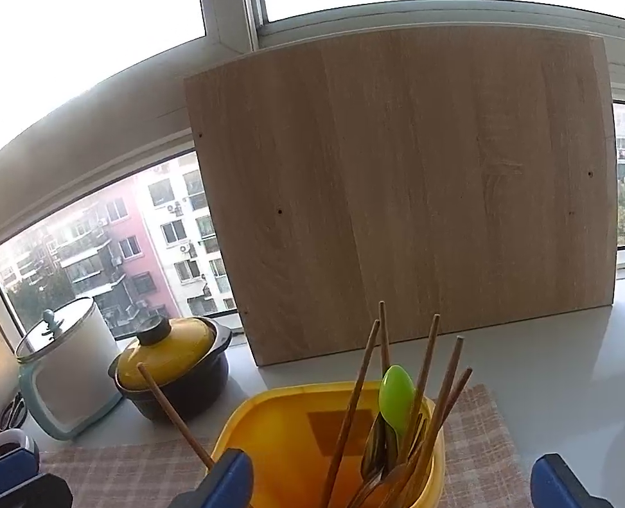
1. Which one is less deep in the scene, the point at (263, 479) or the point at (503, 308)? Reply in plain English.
The point at (263, 479) and the point at (503, 308) differ in depth, and the closer of them is the point at (263, 479).
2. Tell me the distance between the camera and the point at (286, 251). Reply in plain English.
The camera is separated from the point at (286, 251) by 50.3 cm.
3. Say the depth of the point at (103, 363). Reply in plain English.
The point at (103, 363) appears at a camera distance of 54.3 cm.
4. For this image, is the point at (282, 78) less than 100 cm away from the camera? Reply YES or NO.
YES.
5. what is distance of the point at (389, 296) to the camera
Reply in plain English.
In camera coordinates, the point at (389, 296) has a depth of 50.6 cm.
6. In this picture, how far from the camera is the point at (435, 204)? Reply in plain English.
The point at (435, 204) has a depth from the camera of 47.0 cm.
